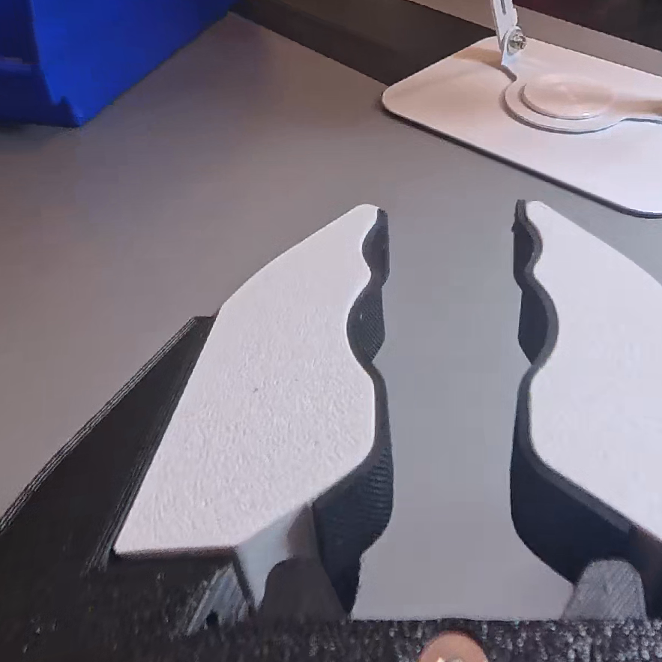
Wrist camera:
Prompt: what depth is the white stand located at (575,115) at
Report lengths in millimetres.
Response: Roughly 356 mm.

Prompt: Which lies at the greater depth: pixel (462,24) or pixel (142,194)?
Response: Pixel (462,24).

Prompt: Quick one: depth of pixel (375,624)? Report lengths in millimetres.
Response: Roughly 57 mm.

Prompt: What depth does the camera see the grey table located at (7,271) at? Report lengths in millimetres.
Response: Roughly 336 mm.

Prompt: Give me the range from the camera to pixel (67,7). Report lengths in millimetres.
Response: Roughly 385 mm.

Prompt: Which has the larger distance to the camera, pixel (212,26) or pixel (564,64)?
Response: Pixel (212,26).

